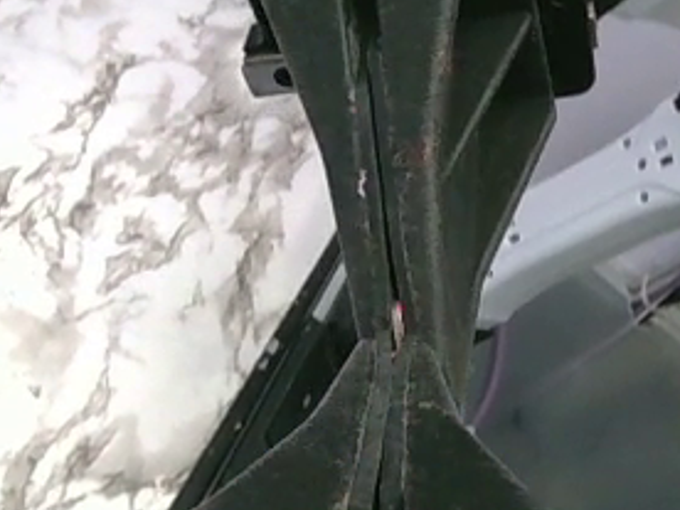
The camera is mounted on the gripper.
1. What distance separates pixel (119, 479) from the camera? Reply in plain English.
Along the camera's viewing axis, pixel (119, 479) is 24.0 inches out.
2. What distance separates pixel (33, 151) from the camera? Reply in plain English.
Along the camera's viewing axis, pixel (33, 151) is 26.6 inches out.
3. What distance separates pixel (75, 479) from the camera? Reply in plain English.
Along the camera's viewing axis, pixel (75, 479) is 23.4 inches out.
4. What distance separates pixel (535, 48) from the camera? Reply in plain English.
Along the camera's viewing axis, pixel (535, 48) is 7.6 inches out.
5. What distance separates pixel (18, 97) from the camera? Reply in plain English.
Along the camera's viewing axis, pixel (18, 97) is 27.1 inches out.
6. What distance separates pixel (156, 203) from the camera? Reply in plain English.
Along the camera's viewing axis, pixel (156, 203) is 27.9 inches out.
